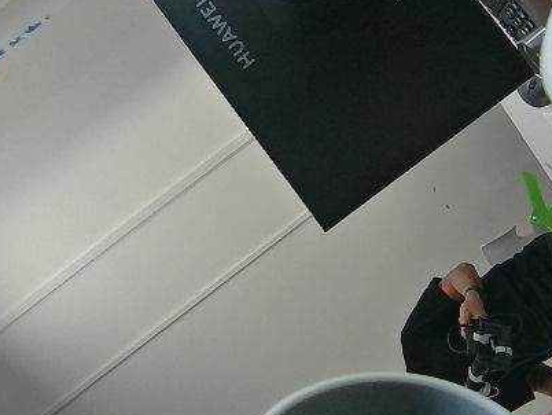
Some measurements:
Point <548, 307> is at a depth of 1.89 metres.
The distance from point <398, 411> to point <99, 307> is 2.81 metres.
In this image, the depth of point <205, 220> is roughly 2.77 metres.
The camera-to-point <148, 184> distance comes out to 2.74 metres.
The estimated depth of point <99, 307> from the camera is 2.84 metres.
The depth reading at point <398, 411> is 0.17 metres.
